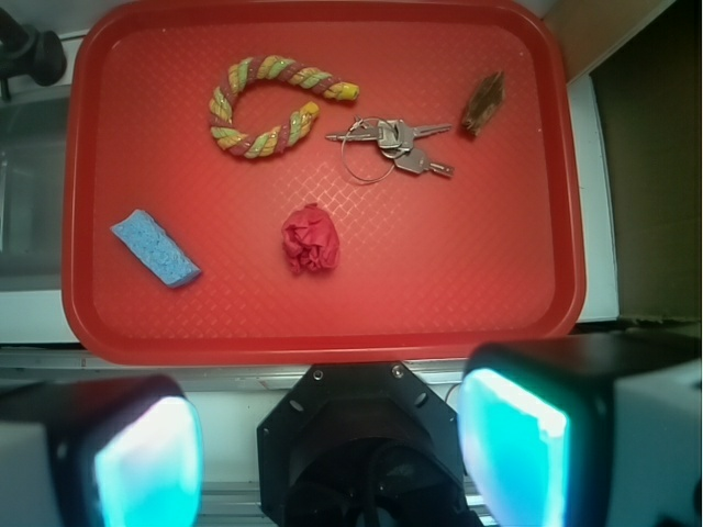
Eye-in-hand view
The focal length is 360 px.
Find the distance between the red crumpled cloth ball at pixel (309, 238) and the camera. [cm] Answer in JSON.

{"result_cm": 24.2}

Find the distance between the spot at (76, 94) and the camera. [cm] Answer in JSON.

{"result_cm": 27.6}

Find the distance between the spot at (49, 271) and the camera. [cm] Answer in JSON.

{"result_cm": 27.9}

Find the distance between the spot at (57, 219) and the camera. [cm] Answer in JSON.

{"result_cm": 28.2}

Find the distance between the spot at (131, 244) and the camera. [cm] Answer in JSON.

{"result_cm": 26.1}

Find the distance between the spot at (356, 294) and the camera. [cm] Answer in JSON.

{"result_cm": 28.1}

